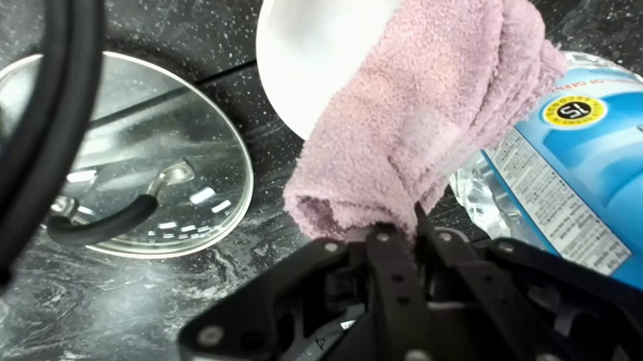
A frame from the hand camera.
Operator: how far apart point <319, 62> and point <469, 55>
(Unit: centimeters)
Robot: It's about 7.4 centimeters.
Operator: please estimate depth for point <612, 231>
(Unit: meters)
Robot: Estimated at 0.138 meters.
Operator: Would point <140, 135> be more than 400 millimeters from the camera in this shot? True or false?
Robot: False
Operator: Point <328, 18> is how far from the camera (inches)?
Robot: It's about 7.7 inches away.
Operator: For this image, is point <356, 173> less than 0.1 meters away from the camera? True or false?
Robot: False
